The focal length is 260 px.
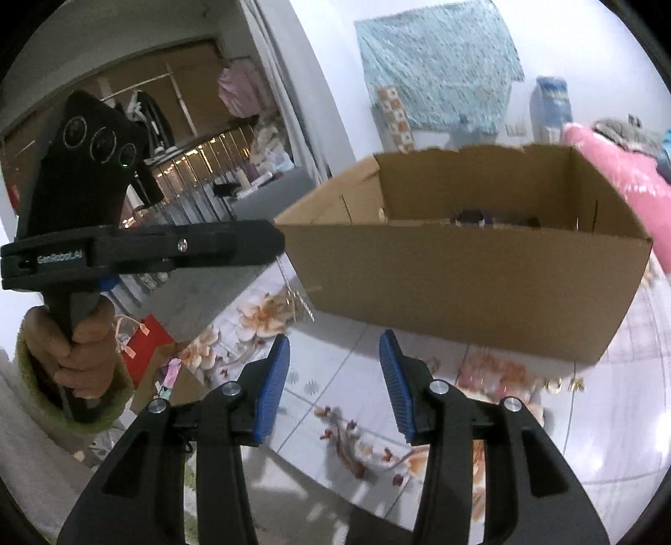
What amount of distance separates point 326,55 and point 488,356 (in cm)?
211.6

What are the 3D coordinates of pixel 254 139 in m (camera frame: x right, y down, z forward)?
(-0.708, -1.266, 2.049)

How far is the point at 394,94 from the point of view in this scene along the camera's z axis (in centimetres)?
163.5

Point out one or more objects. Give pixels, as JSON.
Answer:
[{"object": "flowered table", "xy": [620, 452]}, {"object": "thin silvery chain necklace", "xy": [300, 300]}]

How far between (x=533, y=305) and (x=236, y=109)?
2961 mm

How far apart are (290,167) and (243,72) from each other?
1455 mm

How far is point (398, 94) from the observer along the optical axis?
1.733m

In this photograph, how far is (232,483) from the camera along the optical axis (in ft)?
0.136

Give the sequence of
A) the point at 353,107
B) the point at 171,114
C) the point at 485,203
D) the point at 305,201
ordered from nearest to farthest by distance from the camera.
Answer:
the point at 305,201 < the point at 485,203 < the point at 353,107 < the point at 171,114

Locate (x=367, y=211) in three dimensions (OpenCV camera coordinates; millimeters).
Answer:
(51, -95, 358)

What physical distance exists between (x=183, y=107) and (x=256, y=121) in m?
0.871

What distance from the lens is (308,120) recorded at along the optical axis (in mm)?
1688

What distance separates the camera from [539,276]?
11.1 centimetres

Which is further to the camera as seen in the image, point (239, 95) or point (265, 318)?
point (239, 95)

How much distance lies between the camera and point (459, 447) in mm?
49

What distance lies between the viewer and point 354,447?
156mm

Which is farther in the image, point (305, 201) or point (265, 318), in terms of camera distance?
point (265, 318)

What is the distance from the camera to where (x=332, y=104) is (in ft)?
5.161
